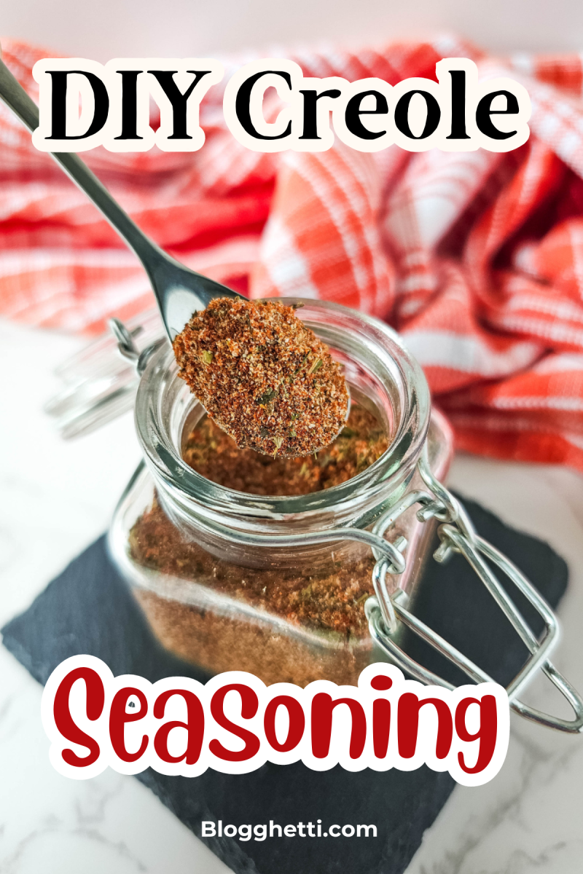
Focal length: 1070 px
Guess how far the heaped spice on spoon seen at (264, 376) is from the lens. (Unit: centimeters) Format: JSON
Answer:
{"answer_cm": 21.2}
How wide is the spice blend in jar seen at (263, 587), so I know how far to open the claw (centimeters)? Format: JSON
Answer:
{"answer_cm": 6.3}
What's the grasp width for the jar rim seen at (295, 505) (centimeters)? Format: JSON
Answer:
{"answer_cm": 5.9}
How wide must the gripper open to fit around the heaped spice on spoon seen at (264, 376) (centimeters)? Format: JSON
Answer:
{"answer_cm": 2.6}
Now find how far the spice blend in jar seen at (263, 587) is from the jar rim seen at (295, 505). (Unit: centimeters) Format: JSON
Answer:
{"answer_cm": 2.7}
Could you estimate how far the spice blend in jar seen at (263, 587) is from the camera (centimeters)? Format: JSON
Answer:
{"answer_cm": 21.9}
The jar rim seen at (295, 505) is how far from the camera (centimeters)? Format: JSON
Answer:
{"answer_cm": 20.1}
